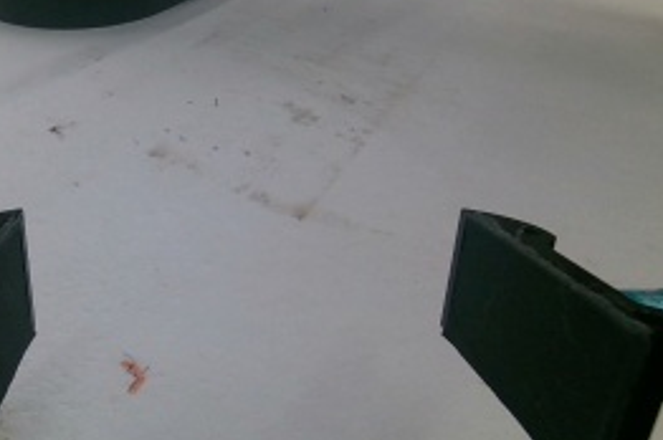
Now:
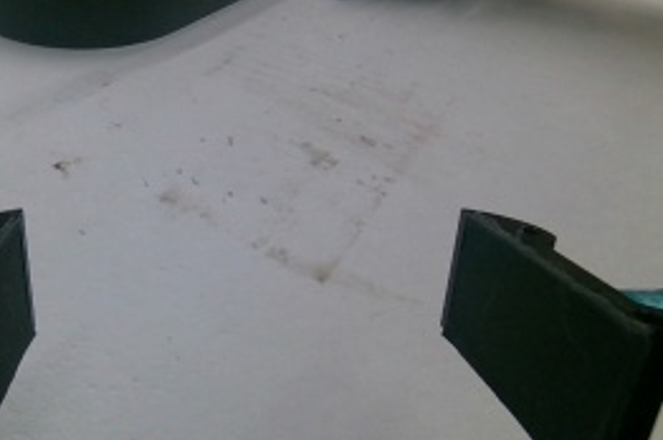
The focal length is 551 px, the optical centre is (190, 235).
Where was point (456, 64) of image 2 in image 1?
[437, 30]
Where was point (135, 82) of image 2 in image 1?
[126, 56]
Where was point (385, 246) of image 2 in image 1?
[362, 188]
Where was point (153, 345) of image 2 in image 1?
[141, 275]
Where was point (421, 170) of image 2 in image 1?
[399, 123]
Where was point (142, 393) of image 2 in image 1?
[132, 314]
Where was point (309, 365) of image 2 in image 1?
[287, 288]
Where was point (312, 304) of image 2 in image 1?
[291, 238]
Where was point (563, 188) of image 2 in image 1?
[535, 134]
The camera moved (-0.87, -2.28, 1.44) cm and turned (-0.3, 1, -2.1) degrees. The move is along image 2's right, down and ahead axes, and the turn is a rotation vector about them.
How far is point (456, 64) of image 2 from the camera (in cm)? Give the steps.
Match in image 1: (437, 30)
Lens distortion: small
With the camera's turn undone = (437, 30) rotated by (0.3, -1, 2.1) degrees = (433, 37)
Shift in y = 37 - 64 = -27 px
Pixels from centre = 37 - 235 = -198 px
Depth = (focal length * move down - pixels from centre * move ahead) / shift = (551 * (-2.28) - (-198) * 1.44) / (-27) = (-1256.28 - (-285.12)) / (-27) = -971.16 / (-27) = 36.0 cm
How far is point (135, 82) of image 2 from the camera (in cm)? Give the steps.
Match in image 1: (126, 56)
Lens distortion: small
With the camera's turn undone = (126, 56) rotated by (0.3, -1, 2.1) degrees = (123, 50)
Shift in y = 50 - 82 = -32 px
Pixels from centre = 50 - 235 = -185 px
Depth = (focal length * move down - pixels from centre * move ahead) / shift = (551 * (-2.28) - (-185) * 1.44) / (-32) = (-1256.28 - (-266.4)) / (-32) = -989.88 / (-32) = 30.9 cm
